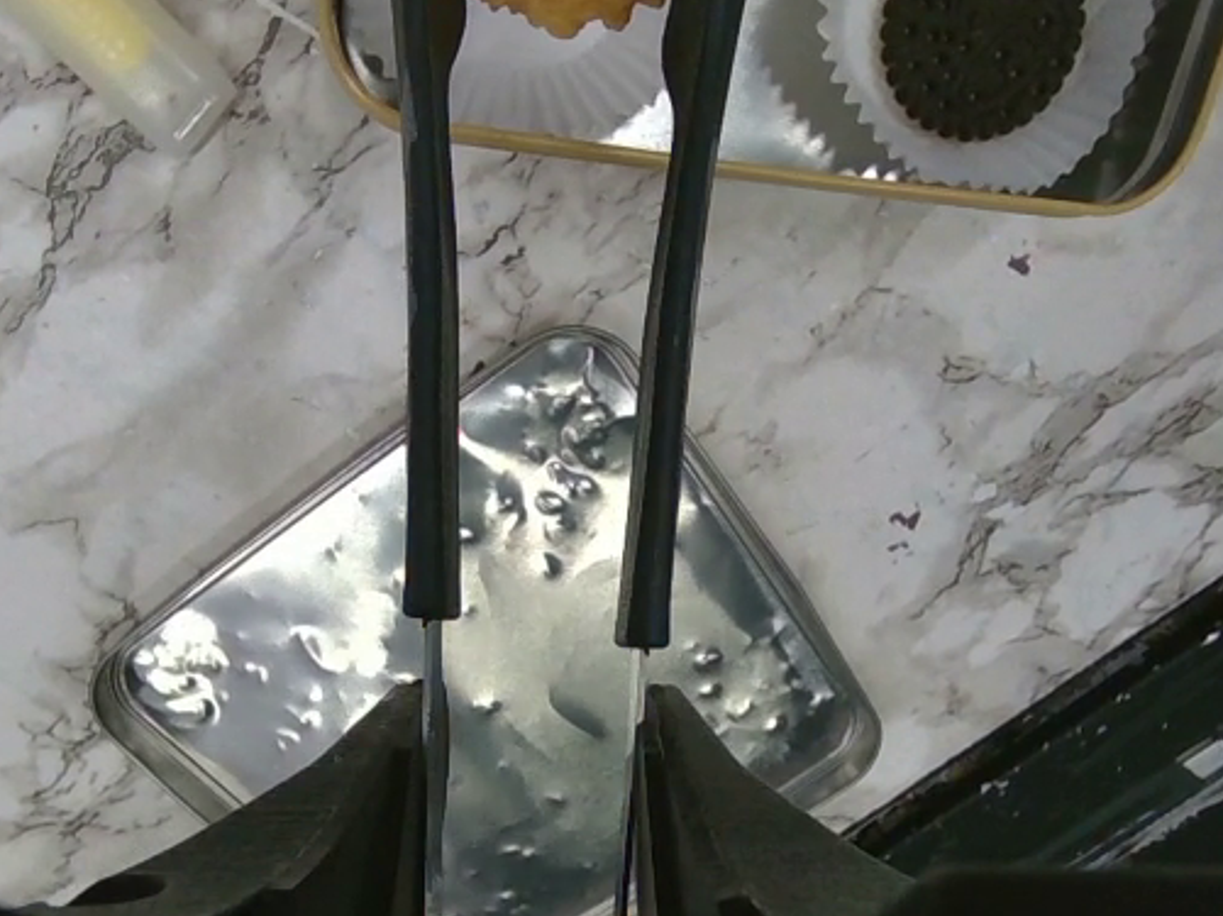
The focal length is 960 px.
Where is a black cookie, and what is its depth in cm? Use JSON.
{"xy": [977, 57], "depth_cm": 22.7}
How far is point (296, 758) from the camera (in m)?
0.300
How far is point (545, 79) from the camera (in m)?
0.218
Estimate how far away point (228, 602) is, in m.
0.274
